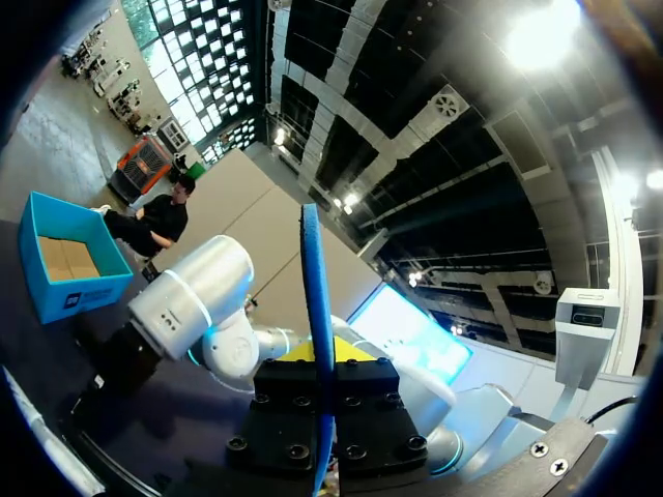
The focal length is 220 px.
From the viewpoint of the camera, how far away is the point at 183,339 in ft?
0.653

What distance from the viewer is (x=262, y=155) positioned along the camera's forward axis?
7.900 m

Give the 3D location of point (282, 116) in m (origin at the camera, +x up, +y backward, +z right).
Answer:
(4.726, -6.347, -1.624)

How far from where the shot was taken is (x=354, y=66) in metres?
3.387

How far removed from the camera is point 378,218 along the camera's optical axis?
23.616 feet

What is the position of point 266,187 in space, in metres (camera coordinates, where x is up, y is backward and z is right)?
(0.737, -2.303, -0.701)

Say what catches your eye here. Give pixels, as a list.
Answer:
- insole (314, 279)

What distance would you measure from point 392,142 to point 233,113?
18.178ft

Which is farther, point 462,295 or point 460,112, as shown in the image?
point 462,295

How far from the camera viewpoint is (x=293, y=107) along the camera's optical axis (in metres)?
5.658

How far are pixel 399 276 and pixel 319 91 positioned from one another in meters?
7.296

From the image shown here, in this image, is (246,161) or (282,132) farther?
(282,132)

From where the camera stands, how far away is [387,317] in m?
1.779

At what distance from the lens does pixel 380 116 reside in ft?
13.488

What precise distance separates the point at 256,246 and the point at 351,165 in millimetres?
4888

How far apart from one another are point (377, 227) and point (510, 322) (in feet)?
19.448

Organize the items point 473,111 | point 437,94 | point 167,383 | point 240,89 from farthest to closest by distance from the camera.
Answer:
point 240,89 → point 437,94 → point 473,111 → point 167,383

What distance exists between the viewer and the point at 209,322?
9.35 inches
